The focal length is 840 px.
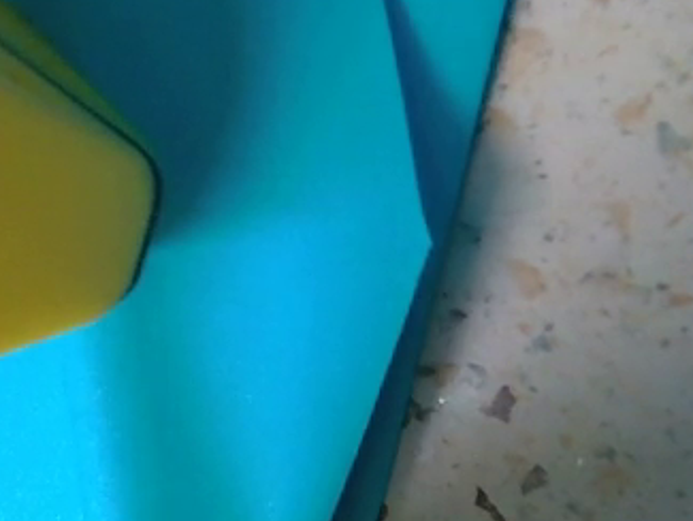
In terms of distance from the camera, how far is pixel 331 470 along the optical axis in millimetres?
82

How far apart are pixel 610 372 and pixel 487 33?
29 mm

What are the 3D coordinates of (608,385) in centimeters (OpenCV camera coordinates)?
(2.1, 1.0, 6.9)

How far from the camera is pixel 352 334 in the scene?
0.258 feet

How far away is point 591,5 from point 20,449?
0.300 feet

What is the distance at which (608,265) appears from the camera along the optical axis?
0.068 meters

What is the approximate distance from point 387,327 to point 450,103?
0.067 ft

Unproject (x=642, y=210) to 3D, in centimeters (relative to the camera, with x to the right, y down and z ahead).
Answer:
(2.3, -0.4, 6.6)

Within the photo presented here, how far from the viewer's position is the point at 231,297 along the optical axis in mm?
85

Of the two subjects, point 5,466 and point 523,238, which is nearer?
point 523,238

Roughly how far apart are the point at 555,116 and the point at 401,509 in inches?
1.56

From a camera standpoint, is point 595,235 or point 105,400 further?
point 105,400

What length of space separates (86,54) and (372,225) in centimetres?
4.1

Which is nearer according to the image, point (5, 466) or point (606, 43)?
point (606, 43)

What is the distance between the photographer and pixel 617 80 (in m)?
0.066

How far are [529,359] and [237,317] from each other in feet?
0.097

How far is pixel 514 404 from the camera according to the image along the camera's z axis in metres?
0.074

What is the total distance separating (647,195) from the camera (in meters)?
0.066

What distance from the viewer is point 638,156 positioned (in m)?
0.066

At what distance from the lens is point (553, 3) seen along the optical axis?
0.068 metres

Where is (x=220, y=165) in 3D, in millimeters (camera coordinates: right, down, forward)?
(-13, -9, 84)
